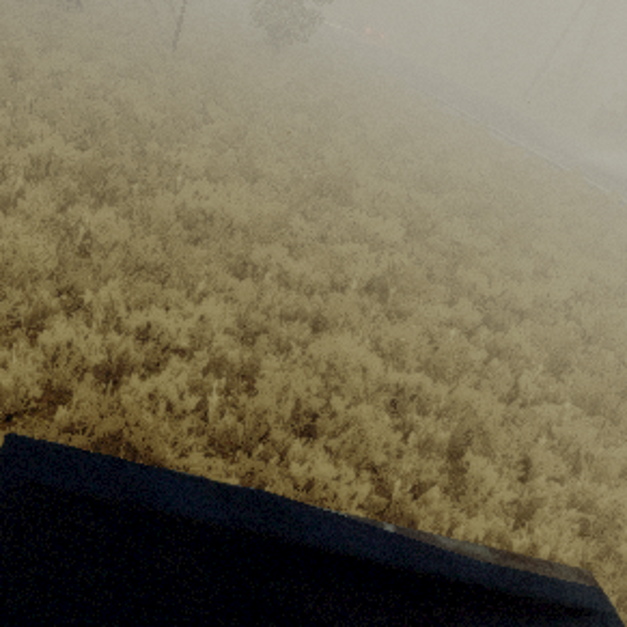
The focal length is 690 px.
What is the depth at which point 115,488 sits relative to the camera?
9.36ft

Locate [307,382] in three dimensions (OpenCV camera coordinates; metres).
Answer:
(-0.10, 0.58, 6.08)

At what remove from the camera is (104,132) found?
10897 millimetres

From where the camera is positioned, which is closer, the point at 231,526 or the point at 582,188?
the point at 231,526

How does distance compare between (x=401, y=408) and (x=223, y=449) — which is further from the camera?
(x=401, y=408)

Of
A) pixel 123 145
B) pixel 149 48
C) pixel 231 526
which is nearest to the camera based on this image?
pixel 231 526

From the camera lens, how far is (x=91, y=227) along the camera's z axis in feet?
24.1

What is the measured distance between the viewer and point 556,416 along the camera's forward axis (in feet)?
25.3

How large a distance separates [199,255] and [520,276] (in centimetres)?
661

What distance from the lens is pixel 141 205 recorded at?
8.13m

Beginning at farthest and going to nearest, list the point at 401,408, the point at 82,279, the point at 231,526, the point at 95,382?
the point at 401,408 > the point at 82,279 > the point at 95,382 > the point at 231,526

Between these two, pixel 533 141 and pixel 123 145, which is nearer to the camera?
pixel 123 145

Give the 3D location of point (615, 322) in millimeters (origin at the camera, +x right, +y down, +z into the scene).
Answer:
(3939, 70, 10008)

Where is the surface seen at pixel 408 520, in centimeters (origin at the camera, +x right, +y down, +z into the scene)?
(69, 160, 568)

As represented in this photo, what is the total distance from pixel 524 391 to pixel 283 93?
13.2m

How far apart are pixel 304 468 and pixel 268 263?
4.08 m

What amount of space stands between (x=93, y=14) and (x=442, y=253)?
53.2 feet

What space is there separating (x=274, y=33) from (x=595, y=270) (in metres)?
18.2

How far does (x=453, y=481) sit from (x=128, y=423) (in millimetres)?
3257

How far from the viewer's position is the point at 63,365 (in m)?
5.52

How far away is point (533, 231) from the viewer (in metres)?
14.1

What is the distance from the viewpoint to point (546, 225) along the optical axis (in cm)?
1512
